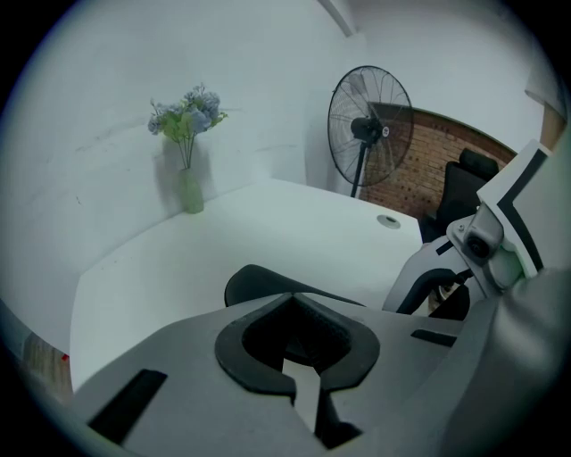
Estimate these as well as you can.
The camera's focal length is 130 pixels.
[request] I want to know how far the case at column 254, row 280 is from the camera. Answer in a sentence.
[reply] From the lens, the case at column 254, row 280 is about 131 millimeters away.
[request] I want to know how far pixel column 208, row 233 is from the camera. Answer in a sentence.
[reply] From the lens, pixel column 208, row 233 is about 275 millimeters away.
[request] I want to know how far pixel column 219, row 190 is from the camera. Answer in a sentence.
[reply] From the lens, pixel column 219, row 190 is about 436 millimeters away.
[request] I want to know how far pixel column 390, row 229 is from the camera. Answer in a sentence.
[reply] From the lens, pixel column 390, row 229 is about 285 millimeters away.
